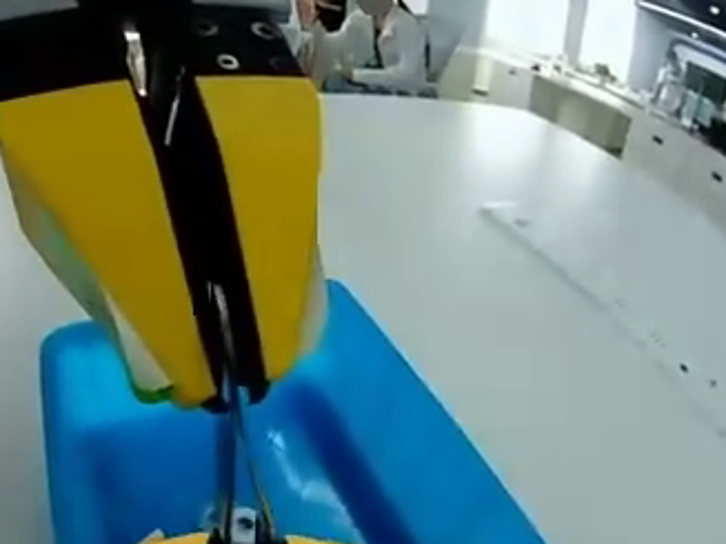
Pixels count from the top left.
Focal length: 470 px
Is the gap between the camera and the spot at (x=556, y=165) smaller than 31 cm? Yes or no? No
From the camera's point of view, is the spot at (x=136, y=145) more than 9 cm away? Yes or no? No
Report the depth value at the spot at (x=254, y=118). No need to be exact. About 7 cm
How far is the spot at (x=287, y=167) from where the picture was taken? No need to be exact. About 7 cm
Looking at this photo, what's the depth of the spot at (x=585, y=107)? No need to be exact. About 277 cm
